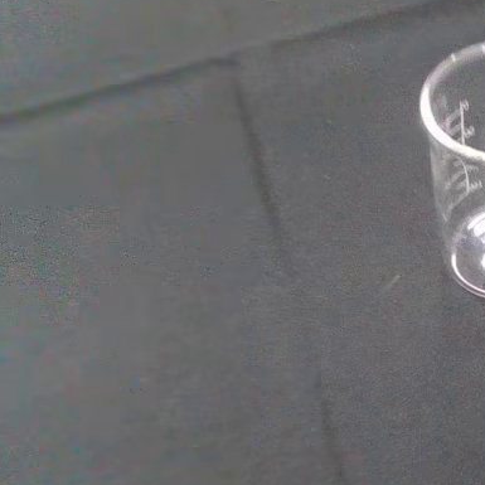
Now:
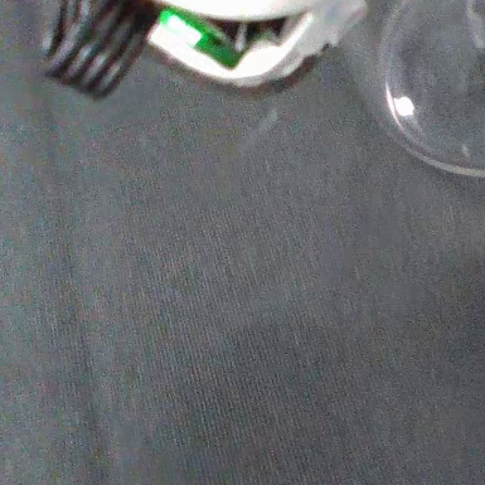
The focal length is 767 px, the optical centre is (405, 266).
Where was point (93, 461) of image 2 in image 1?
[322, 420]
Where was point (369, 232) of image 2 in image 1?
[443, 327]
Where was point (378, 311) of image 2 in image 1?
[446, 365]
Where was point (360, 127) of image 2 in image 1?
[439, 275]
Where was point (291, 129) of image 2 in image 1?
[406, 272]
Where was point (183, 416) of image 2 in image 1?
[360, 404]
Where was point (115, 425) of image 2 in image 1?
[330, 406]
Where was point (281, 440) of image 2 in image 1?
[403, 417]
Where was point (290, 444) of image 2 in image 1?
[407, 419]
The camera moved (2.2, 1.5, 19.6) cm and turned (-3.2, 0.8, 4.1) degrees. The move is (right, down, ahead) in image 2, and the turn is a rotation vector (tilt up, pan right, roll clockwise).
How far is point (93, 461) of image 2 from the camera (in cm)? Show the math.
Match in image 1: (322, 420)
Lens distortion: small
Without the rotation = (322, 420) rotated by (3.2, -0.8, -4.1) degrees = (322, 382)
Shift in x = 322 - 93 = 229 px
Pixels from centre = 322 - 405 = -83 px
Depth = (focal length × move right - pixels from centre × move ahead) / shift = (767 × 2.2 - (-83) × 19.6) / 229 = (1687.4 - (-1626.8)) / 229 = 3314.2 / 229 = 14.5 cm
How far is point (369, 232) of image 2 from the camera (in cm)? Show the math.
Match in image 1: (443, 327)
Lens distortion: small
Without the rotation = (443, 327) rotated by (3.2, -0.8, -4.1) degrees = (435, 282)
Shift in x = 435 - 369 = 66 px
Pixels from centre = 435 - 405 = 30 px
Depth = (focal length × move right - pixels from centre × move ahead) / shift = (767 × 2.2 - 30 × 19.6) / 66 = (1687.4 - 588) / 66 = 1099.4 / 66 = 16.7 cm
